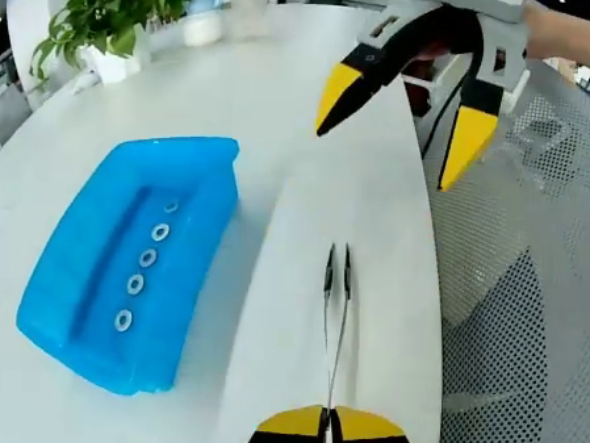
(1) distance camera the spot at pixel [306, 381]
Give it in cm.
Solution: 13.4
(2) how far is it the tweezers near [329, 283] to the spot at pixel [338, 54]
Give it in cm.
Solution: 48.5
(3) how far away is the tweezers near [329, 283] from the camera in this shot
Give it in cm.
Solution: 17.1
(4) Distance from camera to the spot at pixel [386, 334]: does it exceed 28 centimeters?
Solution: no
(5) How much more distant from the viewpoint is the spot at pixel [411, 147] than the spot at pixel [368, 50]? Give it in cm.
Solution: 11.9
